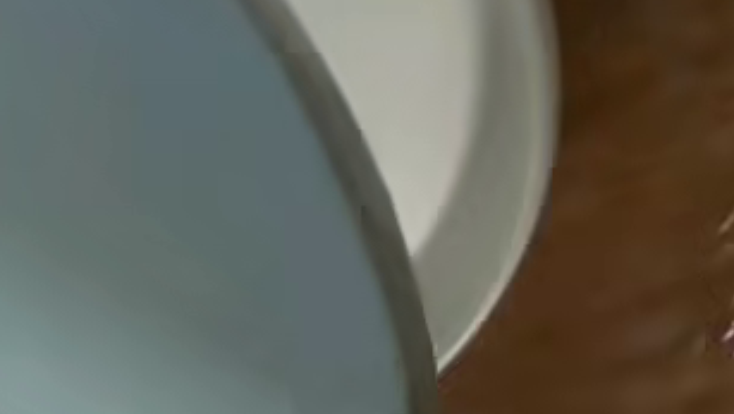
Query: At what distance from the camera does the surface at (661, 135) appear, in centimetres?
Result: 18.7 centimetres.
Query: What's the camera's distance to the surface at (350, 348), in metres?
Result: 0.106 metres.
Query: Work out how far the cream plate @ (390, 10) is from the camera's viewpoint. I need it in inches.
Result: 7.2 inches.
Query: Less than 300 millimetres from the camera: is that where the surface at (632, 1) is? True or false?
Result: True.
